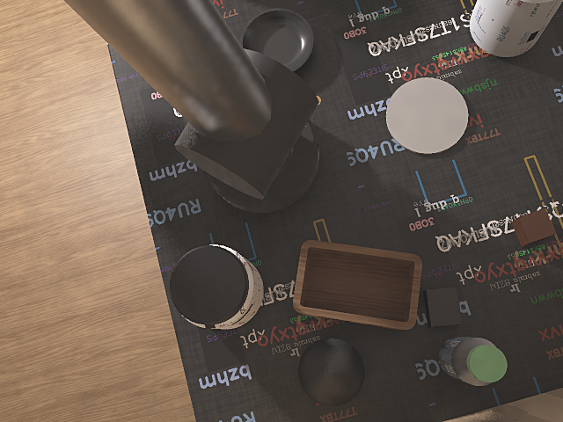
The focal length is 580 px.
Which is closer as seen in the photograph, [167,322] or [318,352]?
[318,352]

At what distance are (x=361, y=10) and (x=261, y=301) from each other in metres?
0.36

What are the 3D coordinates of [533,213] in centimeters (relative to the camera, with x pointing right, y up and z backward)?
(26.0, -0.2, -60.1)

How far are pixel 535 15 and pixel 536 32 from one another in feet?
0.15

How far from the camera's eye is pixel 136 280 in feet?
4.29

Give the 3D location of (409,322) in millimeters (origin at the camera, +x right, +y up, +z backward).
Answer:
(125, -109, -571)

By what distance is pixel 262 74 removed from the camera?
0.53 m

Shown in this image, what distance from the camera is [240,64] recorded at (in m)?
0.46

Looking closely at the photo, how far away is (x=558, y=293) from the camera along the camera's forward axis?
0.61m

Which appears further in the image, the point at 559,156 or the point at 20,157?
the point at 20,157

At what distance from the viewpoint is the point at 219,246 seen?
578 mm

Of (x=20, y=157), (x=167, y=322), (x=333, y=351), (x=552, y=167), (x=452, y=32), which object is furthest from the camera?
(x=20, y=157)

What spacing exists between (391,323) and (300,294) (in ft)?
0.31

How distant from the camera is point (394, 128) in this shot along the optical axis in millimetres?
661

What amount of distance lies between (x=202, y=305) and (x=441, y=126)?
0.33m

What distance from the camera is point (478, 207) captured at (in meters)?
0.64

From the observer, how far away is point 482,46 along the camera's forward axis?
0.66 metres

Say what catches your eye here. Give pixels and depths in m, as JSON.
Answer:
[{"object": "bottle", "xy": [472, 360], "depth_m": 0.485}, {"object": "bin", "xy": [358, 285], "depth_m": 0.631}, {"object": "bowl", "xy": [280, 37], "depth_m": 0.700}, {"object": "coaster", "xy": [427, 115], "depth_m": 0.661}]
